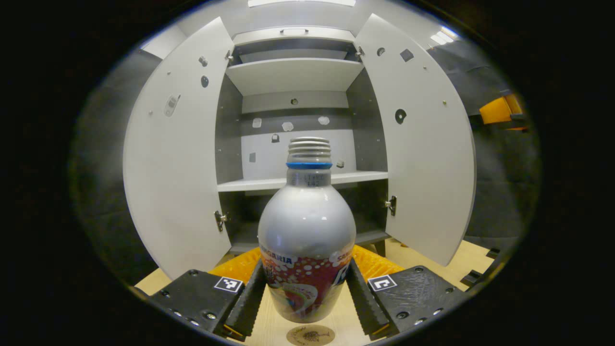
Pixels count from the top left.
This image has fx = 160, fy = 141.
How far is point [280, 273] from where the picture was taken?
approximately 0.072 m
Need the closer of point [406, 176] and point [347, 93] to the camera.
point [406, 176]
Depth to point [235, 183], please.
approximately 0.353 m
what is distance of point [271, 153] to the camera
approximately 0.602 m
